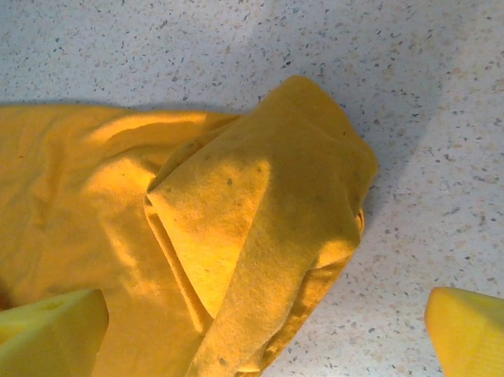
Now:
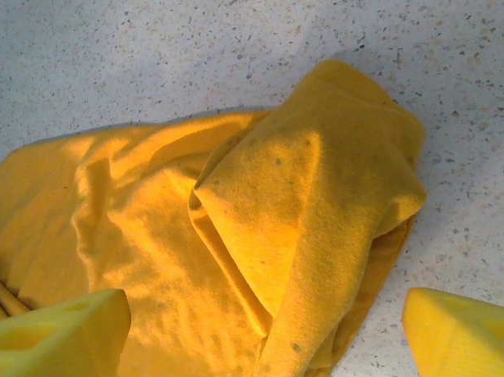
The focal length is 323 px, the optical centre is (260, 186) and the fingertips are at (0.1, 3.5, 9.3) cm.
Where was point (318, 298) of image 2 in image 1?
[248, 321]
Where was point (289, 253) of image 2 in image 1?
[232, 267]
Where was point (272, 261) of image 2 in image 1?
[216, 270]
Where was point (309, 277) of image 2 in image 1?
[242, 300]
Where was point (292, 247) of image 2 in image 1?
[234, 263]
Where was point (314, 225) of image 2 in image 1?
[253, 253]
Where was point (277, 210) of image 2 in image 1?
[224, 227]
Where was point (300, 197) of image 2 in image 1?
[246, 219]
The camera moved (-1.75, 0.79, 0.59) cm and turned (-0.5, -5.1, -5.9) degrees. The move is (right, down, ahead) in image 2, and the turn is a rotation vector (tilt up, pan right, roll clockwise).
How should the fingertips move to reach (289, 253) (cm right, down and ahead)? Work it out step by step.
Same point in image 1: (232, 267)
Lens distortion: small
With the camera's turn undone = (232, 267) rotated by (0.5, 5.1, 5.9) degrees = (253, 262)
Parallax in x = 253 - 289 = -36 px
Pixels from centre = 253 - 260 = -7 px
Depth = (focal length * move right - pixels from centre * move ahead) / parallax = (323 * (-1.75) - (-7) * 0.59) / (-36) = (-565.25 - (-4.13)) / (-36) = -561.12 / (-36) = 15.6 cm
Right of the camera = (x - centre x) * depth / focal length = (289 - 260) * 15.6 / 323 = 1.4 cm
Down from the camera = (y - centre y) * depth / focal length = (253 - 186) * 15.6 / 323 = 3.2 cm
Offset = (right, down, depth) - fingertips = (1.4, 3.2, 15.6) - (0.1, 3.5, 9.3) = (1.3, -0.3, 6.3) cm
Would closing now pinch that exact spot? no
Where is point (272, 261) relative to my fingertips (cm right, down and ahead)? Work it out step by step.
Same point in image 1: (216, 270)
Lens distortion: small
With the camera's turn undone = (216, 270) rotated by (0.5, 5.1, 5.9) degrees = (237, 263)
Parallax in x = 237 - 272 = -35 px
Pixels from centre = 237 - 260 = -23 px
Depth = (focal length * move right - pixels from centre * move ahead) / parallax = (323 * (-1.75) - (-23) * 0.59) / (-35) = (-565.25 - (-13.57)) / (-35) = -551.68 / (-35) = 15.8 cm
Right of the camera = (x - centre x) * depth / focal length = (272 - 260) * 15.8 / 323 = 0.6 cm
Down from the camera = (y - centre y) * depth / focal length = (261 - 186) * 15.8 / 323 = 3.7 cm
Offset = (right, down, depth) - fingertips = (0.6, 3.7, 15.8) - (0.1, 3.5, 9.3) = (0.5, 0.2, 6.5) cm
Would closing now pinch that exact spot? no
